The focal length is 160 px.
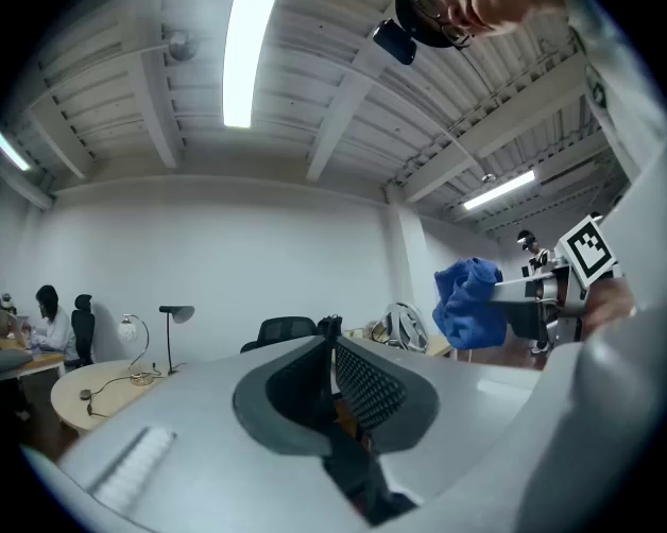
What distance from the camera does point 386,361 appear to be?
7.6cm

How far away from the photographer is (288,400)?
0.227ft

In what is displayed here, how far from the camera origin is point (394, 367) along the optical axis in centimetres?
6.9

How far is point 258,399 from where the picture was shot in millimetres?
47

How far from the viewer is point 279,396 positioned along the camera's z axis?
0.065 meters

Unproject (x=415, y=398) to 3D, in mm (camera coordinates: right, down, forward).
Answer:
(32, 51, 48)

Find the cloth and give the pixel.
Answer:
(468,303)

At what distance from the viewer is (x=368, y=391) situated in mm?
77

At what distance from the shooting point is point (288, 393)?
2.76 inches

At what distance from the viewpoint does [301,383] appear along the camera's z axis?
80mm
